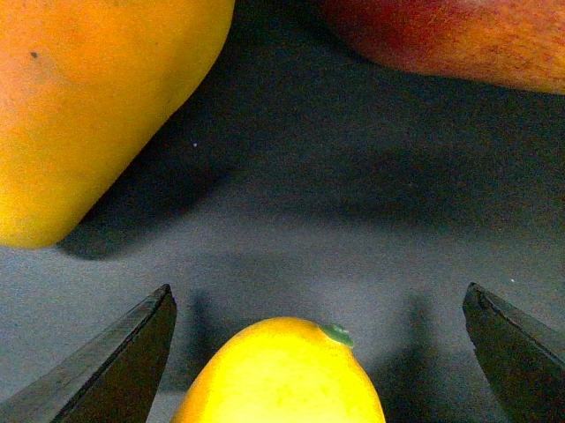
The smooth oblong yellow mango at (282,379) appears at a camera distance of 7.7 centimeters.
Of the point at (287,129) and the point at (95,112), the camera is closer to the point at (95,112).
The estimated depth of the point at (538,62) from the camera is 8.6 centimeters.
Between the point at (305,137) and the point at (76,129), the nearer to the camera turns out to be the point at (76,129).
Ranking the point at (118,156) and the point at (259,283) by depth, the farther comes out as the point at (259,283).
